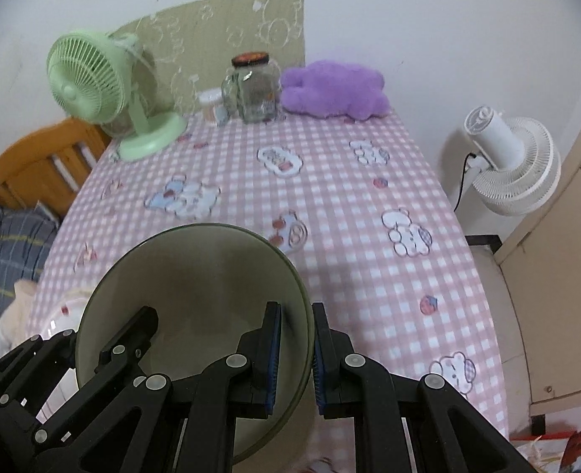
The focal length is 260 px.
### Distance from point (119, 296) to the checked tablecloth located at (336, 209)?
28.8 cm.

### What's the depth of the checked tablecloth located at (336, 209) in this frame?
35.1 cm.

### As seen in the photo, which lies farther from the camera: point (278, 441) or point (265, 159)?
Point (265, 159).

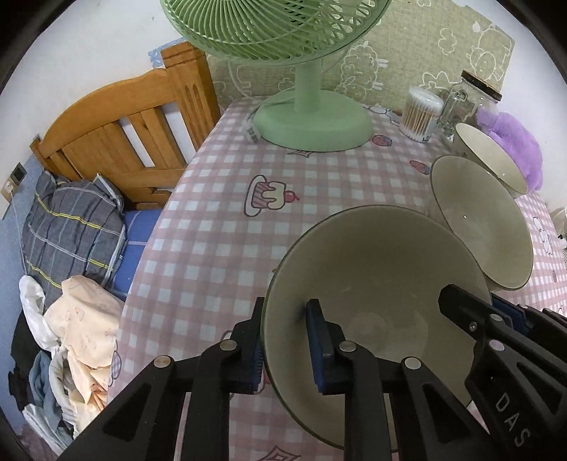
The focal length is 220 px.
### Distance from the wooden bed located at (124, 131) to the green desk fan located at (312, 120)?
51.7 cm.

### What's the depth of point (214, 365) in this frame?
6.5 cm.

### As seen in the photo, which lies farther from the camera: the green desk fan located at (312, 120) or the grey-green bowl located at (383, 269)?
The green desk fan.

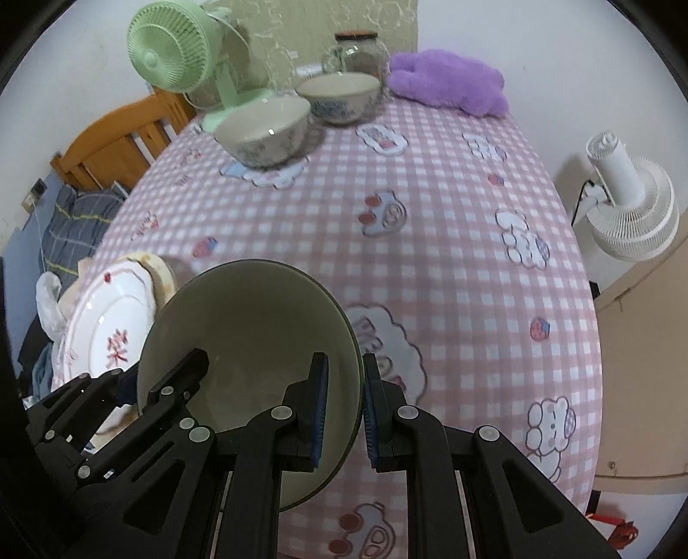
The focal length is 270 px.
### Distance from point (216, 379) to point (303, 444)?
10.1 cm.

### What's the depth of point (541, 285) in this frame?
21.1 cm.

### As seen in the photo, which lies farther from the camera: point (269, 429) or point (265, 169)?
Point (265, 169).

